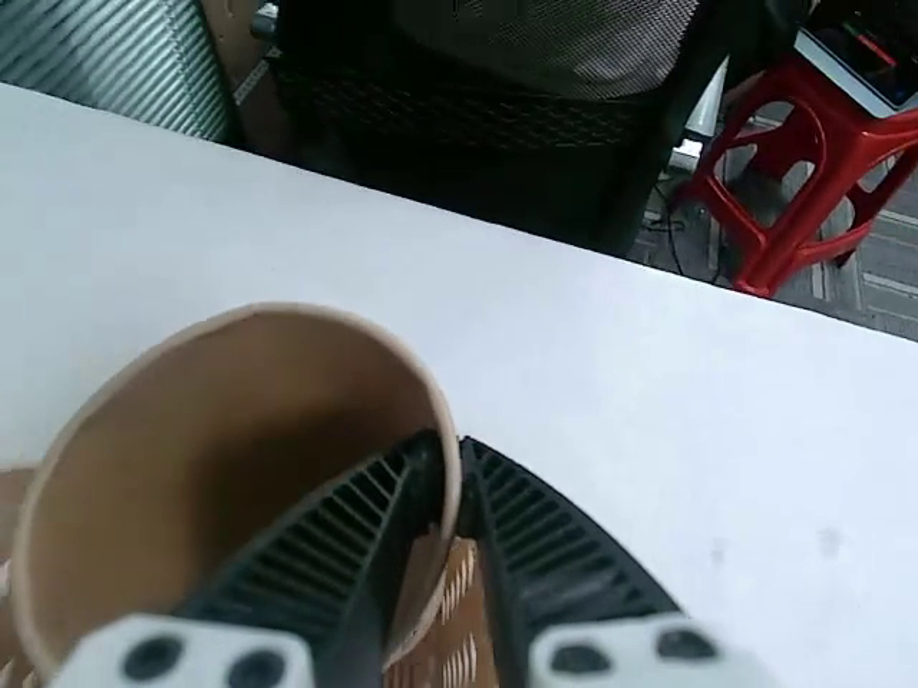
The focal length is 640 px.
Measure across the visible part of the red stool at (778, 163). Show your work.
Actual size ≈ 36.6 cm
Edges: (726, 126), (869, 230)
Size in pixels = √((869 - 726)² + (230 - 126)²) = 177 px
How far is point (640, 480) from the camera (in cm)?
36.1
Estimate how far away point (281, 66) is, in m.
0.638
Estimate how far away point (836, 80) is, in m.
1.064
